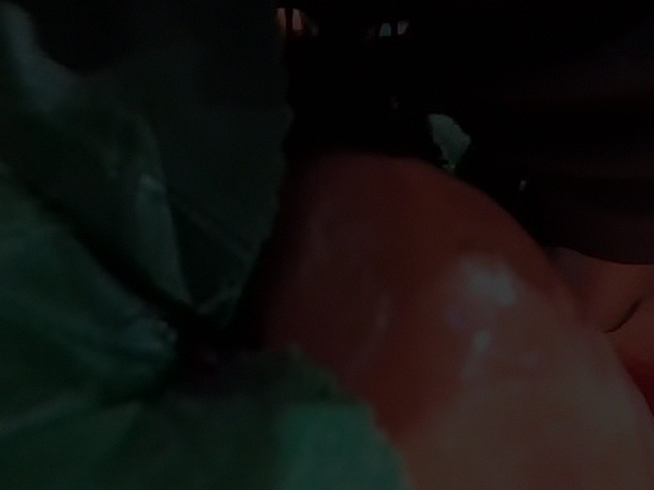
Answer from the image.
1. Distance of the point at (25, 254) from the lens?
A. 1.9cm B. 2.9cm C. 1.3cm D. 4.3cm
D
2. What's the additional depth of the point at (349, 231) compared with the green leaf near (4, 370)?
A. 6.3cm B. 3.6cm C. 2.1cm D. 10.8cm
C
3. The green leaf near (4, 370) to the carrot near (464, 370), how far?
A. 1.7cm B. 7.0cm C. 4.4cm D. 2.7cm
C
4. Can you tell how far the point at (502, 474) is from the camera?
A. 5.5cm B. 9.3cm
A
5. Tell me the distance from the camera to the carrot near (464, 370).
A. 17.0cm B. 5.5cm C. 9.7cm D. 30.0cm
B
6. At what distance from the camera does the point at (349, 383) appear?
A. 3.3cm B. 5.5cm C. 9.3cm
B
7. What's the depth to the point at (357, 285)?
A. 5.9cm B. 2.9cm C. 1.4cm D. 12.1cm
A
